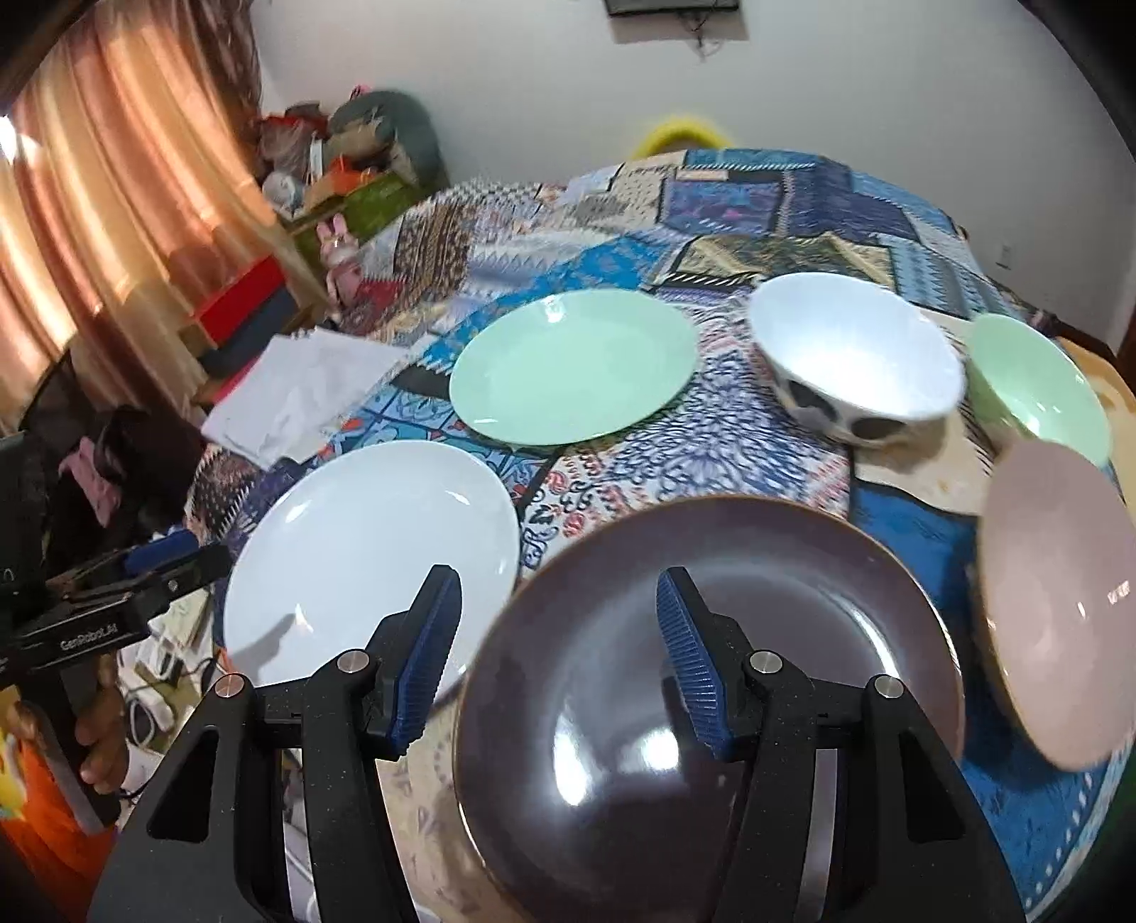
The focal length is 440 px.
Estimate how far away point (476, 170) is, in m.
1.34
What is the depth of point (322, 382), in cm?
61.4
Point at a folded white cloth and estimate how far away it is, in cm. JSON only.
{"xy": [299, 391], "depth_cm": 62.1}
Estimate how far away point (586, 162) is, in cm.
122.3
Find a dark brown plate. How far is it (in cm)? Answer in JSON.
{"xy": [615, 674], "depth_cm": 15.4}
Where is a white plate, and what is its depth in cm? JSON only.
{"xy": [370, 554], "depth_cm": 23.3}
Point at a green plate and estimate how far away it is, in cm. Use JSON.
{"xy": [576, 366], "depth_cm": 30.6}
